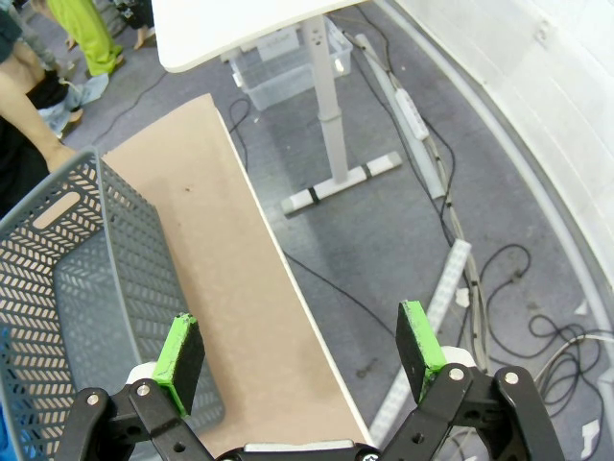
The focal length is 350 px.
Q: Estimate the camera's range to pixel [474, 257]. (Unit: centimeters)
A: Close to 119.6 cm.
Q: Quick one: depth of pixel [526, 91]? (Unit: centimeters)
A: The depth is 105.2 cm.
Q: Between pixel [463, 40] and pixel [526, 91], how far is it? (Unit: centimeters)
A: ~39.9 cm
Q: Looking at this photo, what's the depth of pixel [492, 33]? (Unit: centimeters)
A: Approximately 104.5 cm.
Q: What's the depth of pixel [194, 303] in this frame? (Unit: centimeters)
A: Its depth is about 35.7 cm.
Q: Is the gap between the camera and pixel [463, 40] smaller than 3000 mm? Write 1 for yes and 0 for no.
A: 1
